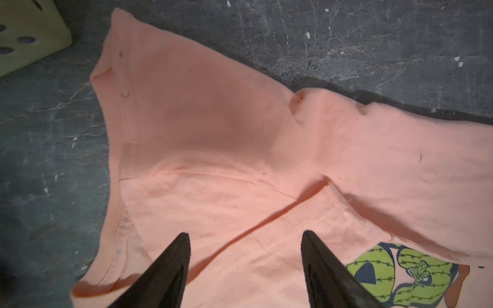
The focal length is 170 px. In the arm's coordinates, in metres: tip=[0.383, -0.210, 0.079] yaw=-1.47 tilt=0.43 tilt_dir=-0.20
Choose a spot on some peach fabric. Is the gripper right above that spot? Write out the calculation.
Peach fabric: pixel (244, 163)
Where the gripper would land: (234, 202)
Error right in the picture ≈ 0.008 m
Error up in the picture ≈ 0.034 m
Picture right, in the arm's axes = (cos(yaw), sin(yaw)) = (cos(-1.47), sin(-1.47)) = (0.101, -0.995)
Picture up, in the arm's axes = (-sin(yaw), cos(yaw)) = (0.995, 0.101)
Move = error right × picture right + error up × picture up = 0.008 × (0.101, -0.995) + 0.034 × (0.995, 0.101) = (0.035, -0.005) m
New position = tip + move = (0.383, -0.210) + (0.035, -0.005) = (0.418, -0.215) m
Length of the move = √(0.035² + (-0.005)²) = 0.035 m
Lined up (within 0.02 m)? 0.035 ≥ 0.02, so no
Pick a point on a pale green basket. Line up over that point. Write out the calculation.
Pale green basket: pixel (43, 37)
Where the gripper would land: (234, 202)
Error right in the picture ≈ -0.136 m
Error up in the picture ≈ 0.122 m
Picture right, in the arm's axes = (cos(yaw), sin(yaw)) = (cos(-1.47), sin(-1.47)) = (0.101, -0.995)
Picture up, in the arm's axes = (-sin(yaw), cos(yaw)) = (0.995, 0.101)
Move = error right × picture right + error up × picture up = -0.136 × (0.101, -0.995) + 0.122 × (0.995, 0.101) = (0.108, 0.148) m
New position = tip + move = (0.383, -0.210) + (0.108, 0.148) = (0.491, -0.062) m
Length of the move = √(0.108² + 0.148²) = 0.183 m
Already lined up (within 0.02 m)? 0.183 ≥ 0.02, so no
